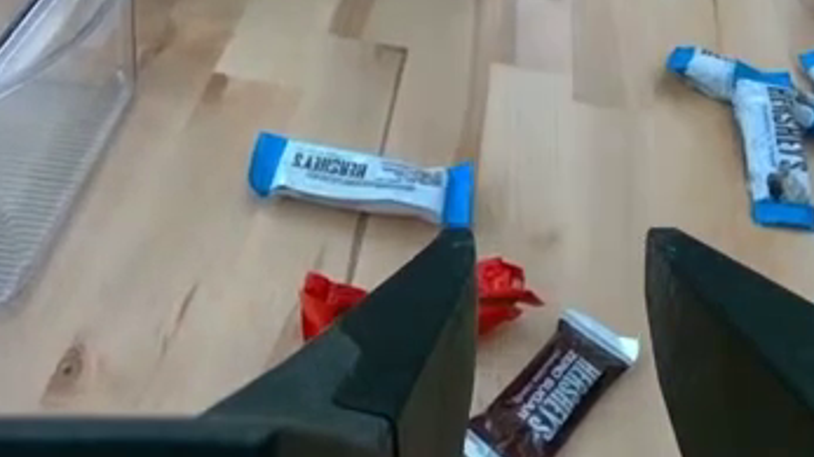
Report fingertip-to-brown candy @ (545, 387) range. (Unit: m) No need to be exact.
0.17m.
